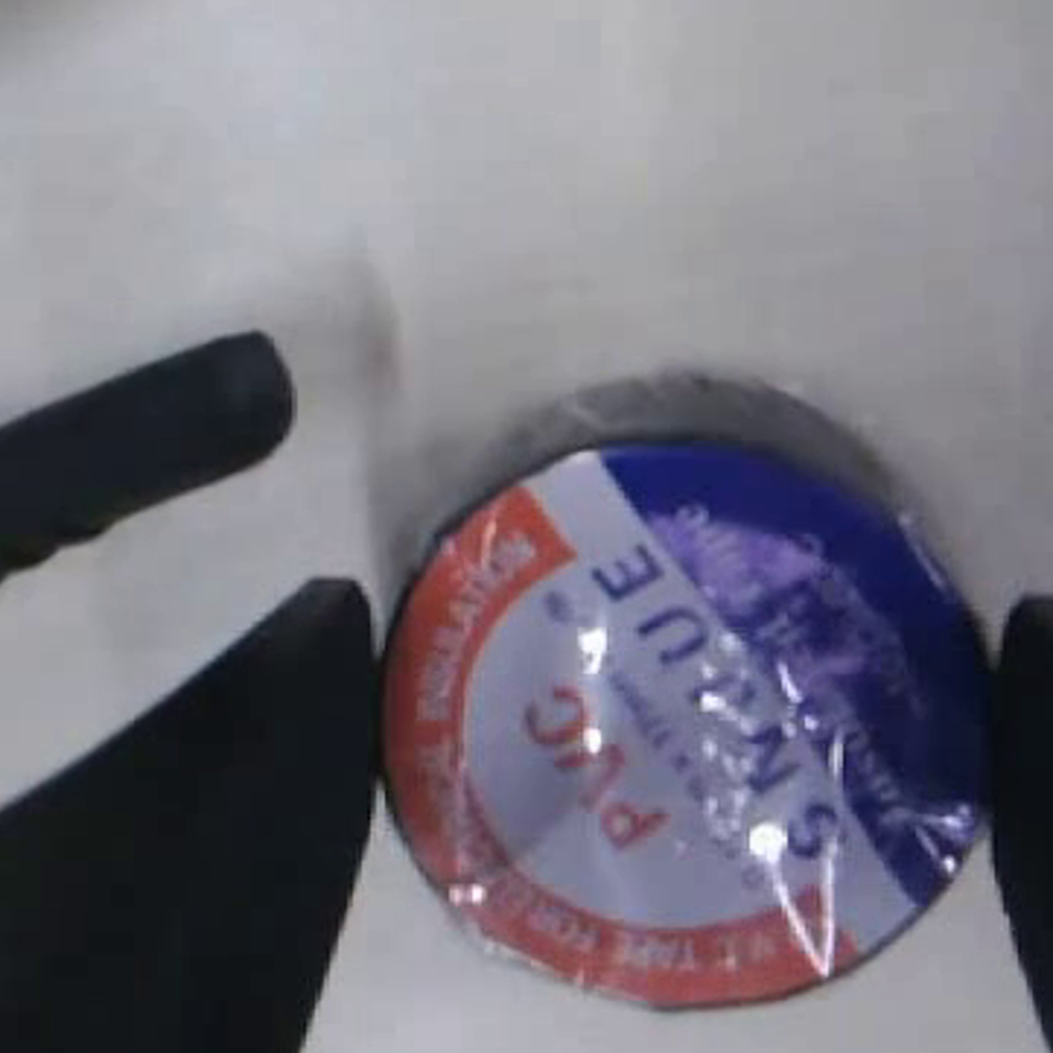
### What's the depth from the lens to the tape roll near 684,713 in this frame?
approximately 0.12 metres

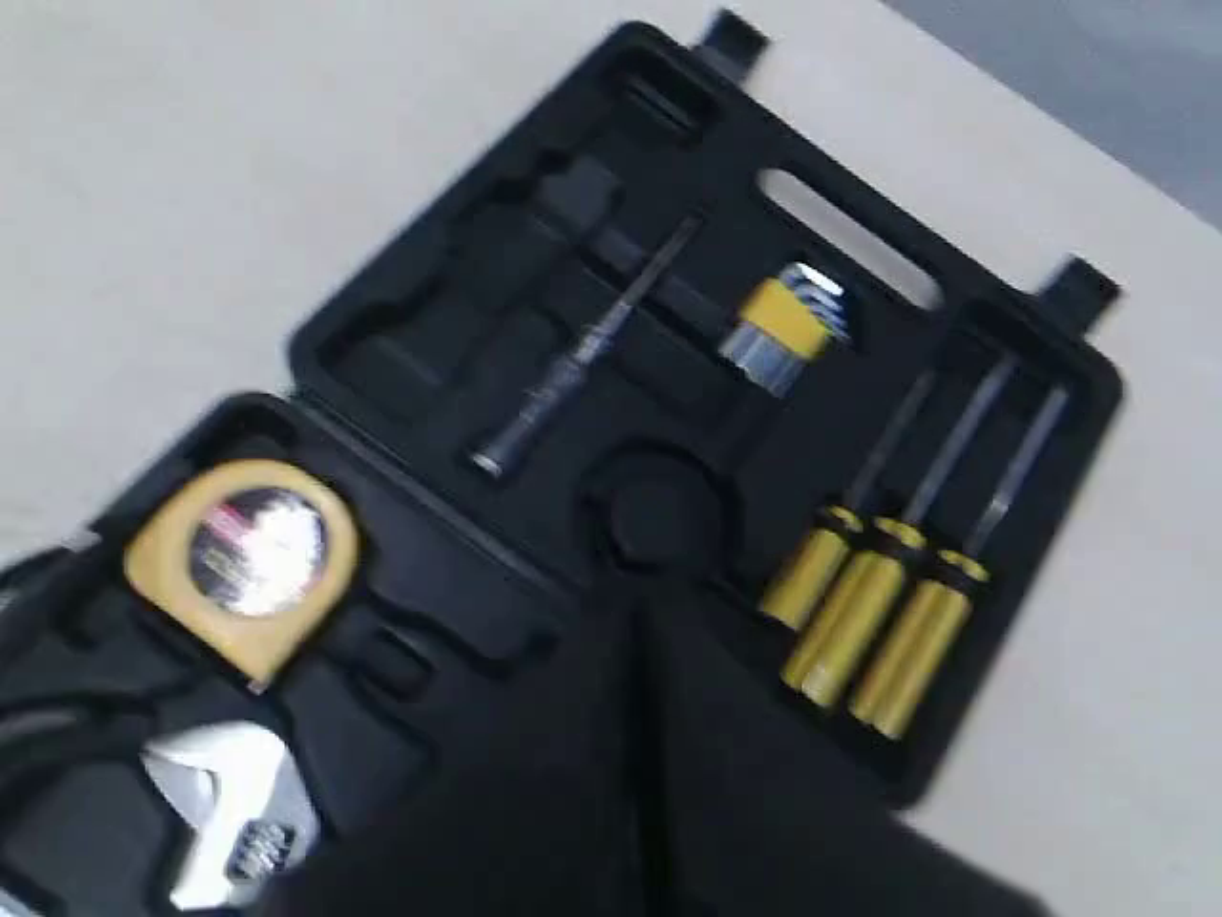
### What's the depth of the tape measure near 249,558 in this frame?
approximately 0.30 metres

